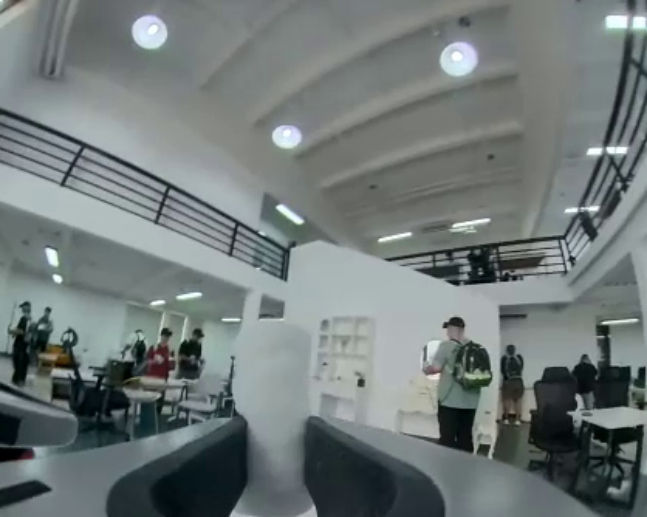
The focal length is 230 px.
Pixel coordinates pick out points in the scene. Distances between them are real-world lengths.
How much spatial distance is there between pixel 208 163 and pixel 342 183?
3.463m

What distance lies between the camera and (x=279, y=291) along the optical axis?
4600 millimetres

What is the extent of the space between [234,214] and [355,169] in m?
3.211

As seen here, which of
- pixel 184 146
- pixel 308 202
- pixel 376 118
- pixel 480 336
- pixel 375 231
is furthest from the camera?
pixel 375 231

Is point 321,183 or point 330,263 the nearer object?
point 330,263

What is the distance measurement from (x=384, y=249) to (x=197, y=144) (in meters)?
6.315

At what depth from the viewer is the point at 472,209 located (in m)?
6.455

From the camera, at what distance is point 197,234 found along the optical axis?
3.601 m

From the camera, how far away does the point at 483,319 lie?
2857mm

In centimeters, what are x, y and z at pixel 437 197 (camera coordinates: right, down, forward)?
(306.5, -169.9, 628.0)

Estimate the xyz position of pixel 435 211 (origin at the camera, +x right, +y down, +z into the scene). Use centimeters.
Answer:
(323.6, -141.9, 675.0)

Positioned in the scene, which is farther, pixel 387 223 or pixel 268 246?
pixel 387 223

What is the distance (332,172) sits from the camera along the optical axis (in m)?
6.119

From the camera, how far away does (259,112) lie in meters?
4.433

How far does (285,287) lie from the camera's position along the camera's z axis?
474.8cm

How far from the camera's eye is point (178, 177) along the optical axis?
344.9cm

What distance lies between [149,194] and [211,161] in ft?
4.590

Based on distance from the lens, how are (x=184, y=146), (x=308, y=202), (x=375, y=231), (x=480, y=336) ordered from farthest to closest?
(x=375, y=231)
(x=308, y=202)
(x=184, y=146)
(x=480, y=336)

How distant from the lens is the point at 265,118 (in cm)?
469.8

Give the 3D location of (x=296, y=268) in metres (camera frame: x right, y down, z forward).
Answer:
(-0.556, 0.200, 4.853)

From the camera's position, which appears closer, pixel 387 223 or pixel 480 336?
pixel 480 336

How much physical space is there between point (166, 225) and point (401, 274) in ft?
12.242

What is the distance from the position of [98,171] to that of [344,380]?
4.802 meters
